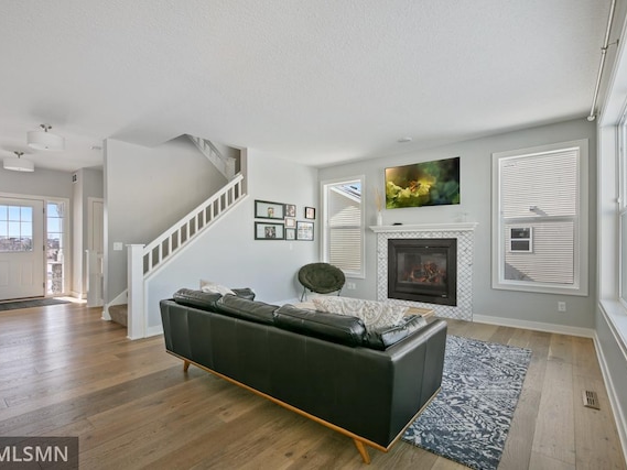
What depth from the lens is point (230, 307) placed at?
244 centimetres

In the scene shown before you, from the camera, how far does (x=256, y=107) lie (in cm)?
373

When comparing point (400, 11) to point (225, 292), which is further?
point (225, 292)

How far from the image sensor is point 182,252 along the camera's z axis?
453 centimetres

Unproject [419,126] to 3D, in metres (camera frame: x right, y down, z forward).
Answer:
(1.38, -1.43, 4.34)

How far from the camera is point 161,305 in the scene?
9.99ft

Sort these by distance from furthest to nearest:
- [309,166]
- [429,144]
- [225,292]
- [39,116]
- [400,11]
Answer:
[309,166], [429,144], [39,116], [225,292], [400,11]

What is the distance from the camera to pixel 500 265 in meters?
4.71

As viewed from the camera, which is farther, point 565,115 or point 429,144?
point 429,144

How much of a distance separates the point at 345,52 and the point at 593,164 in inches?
137

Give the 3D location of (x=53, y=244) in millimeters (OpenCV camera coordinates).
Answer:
(-5557, 212, 6941)

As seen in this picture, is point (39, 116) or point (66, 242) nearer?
point (39, 116)

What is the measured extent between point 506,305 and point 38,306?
25.3 ft

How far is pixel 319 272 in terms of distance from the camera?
618 centimetres

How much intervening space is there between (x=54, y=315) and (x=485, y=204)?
6824 mm

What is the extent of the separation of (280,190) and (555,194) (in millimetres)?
4102

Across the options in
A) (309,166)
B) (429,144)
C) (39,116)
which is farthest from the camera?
(309,166)

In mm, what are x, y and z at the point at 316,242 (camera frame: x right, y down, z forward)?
(62, 160, 6834)

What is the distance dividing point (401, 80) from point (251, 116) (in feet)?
5.96

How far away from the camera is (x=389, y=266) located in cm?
579

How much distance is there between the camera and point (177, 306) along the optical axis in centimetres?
285

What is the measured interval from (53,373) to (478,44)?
176 inches

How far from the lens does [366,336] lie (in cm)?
181
